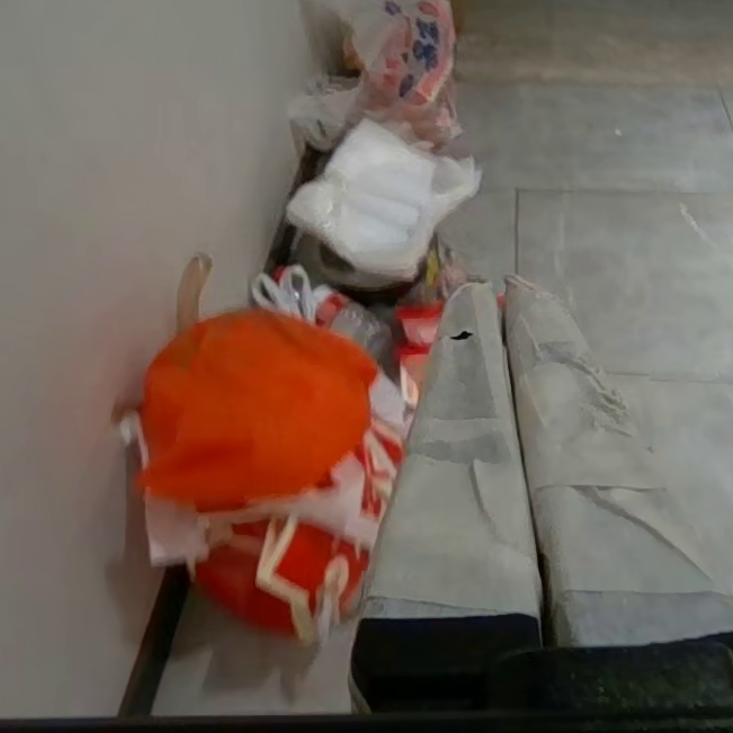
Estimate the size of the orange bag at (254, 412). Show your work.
Physical size ≈ 19.0 cm
Endpoints: (143, 399), (367, 427)
Apparent size = √((367 − 143)² + (427 − 399)²) = 226 px
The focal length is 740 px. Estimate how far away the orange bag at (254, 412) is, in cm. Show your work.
Depth = focal length × physical size ÷ apparent size = 740 × 19.0 ÷ 226 = 62.2 cm
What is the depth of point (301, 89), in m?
1.24
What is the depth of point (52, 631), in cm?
56.7
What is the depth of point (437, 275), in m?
1.00
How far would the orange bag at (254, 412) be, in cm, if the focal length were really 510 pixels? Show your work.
Depth = focal length × physical size ÷ apparent size = 510 × 19.0 ÷ 226 = 42.9 cm
